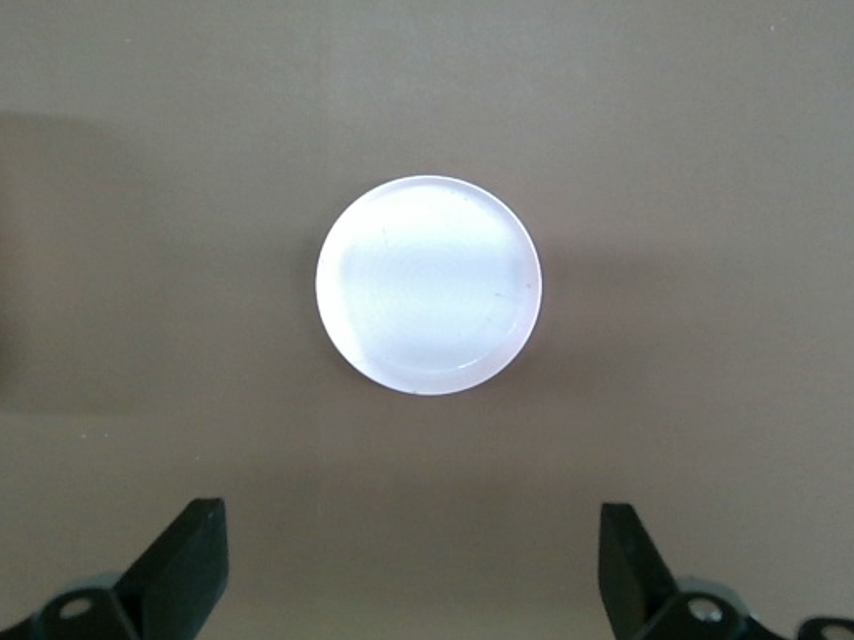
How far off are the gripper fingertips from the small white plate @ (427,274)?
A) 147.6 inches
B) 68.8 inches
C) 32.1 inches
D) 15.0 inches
D
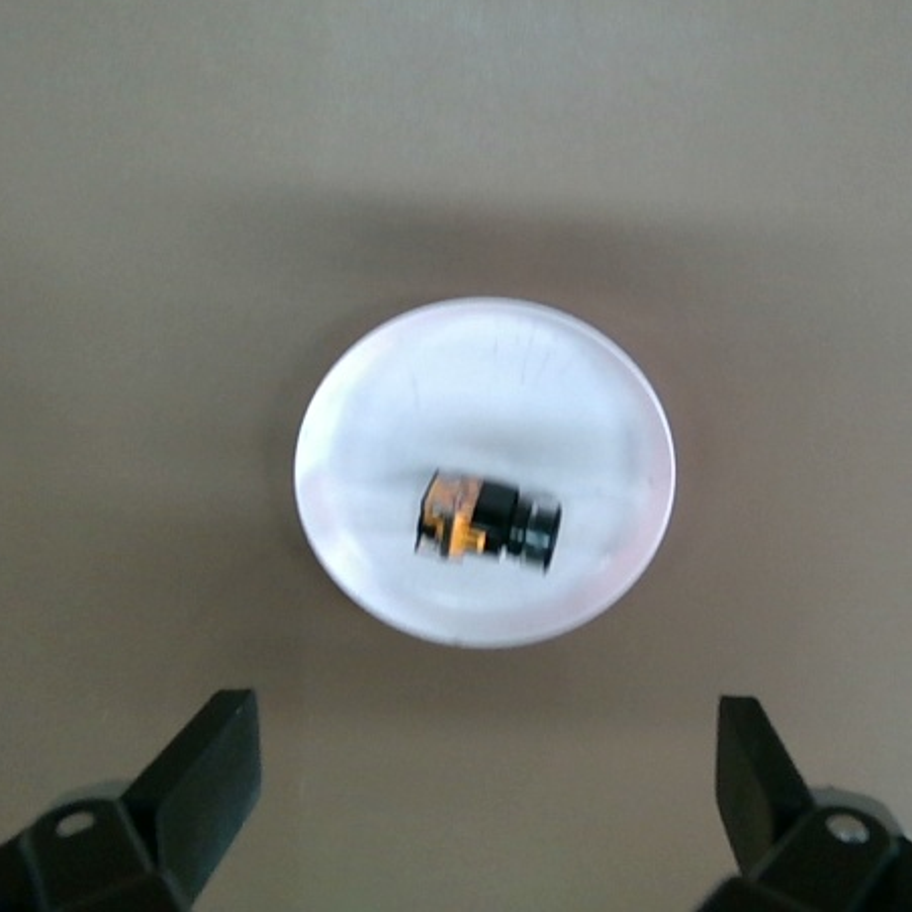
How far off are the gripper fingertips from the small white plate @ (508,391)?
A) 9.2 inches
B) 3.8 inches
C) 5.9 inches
A
